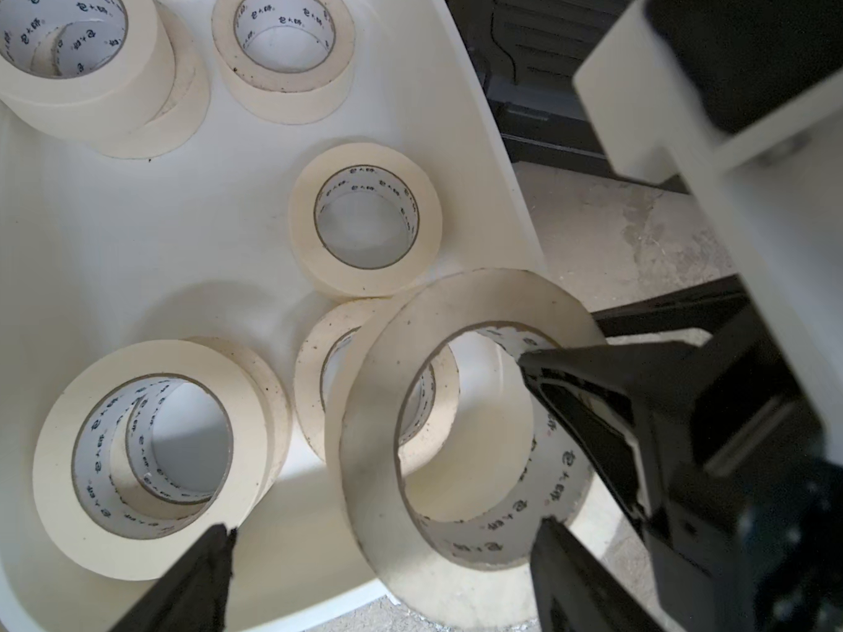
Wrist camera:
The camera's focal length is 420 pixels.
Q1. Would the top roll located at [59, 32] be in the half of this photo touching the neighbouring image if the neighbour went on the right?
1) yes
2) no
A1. 2) no

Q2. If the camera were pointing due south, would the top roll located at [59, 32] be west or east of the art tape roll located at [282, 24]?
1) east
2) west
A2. 1) east

